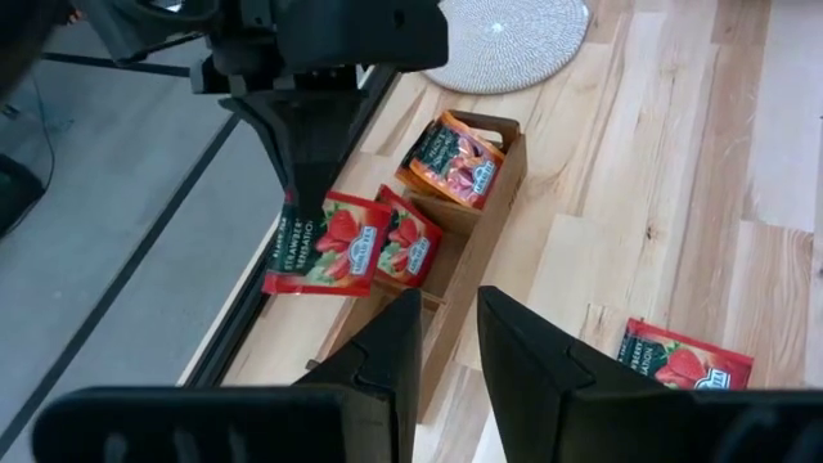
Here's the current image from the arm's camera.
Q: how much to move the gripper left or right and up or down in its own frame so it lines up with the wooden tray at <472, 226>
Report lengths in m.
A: 0.037 metres to the right, then 0.054 metres down
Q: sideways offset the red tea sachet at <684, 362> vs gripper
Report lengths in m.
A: 0.171 metres to the right
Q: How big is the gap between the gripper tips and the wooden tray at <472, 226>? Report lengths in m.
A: Approx. 0.236 metres
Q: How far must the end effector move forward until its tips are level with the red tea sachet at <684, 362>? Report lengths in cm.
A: Approx. 13.5 centimetres
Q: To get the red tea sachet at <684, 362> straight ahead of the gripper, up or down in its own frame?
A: Down
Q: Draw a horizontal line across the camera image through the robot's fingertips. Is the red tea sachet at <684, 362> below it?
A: Yes
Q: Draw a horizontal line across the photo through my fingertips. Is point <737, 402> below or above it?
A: Below
